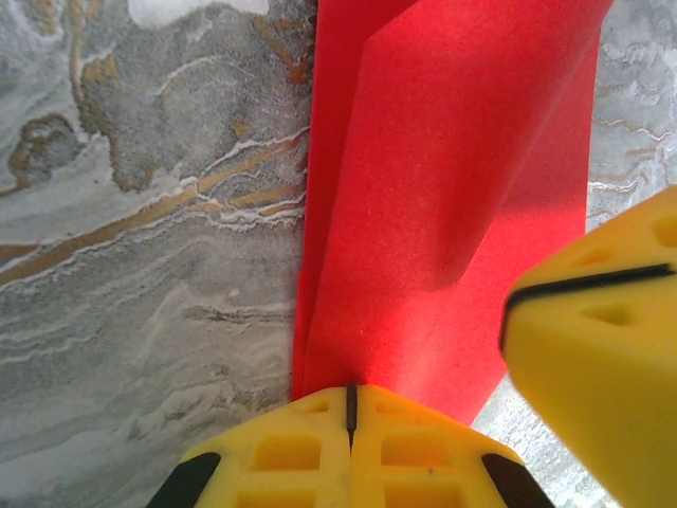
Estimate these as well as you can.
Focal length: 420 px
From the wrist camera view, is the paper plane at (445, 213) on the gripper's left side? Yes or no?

No

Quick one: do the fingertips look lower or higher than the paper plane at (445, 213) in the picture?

Lower

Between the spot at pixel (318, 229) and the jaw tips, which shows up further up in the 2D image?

The spot at pixel (318, 229)

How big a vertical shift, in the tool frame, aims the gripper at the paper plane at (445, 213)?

Up by 4 cm

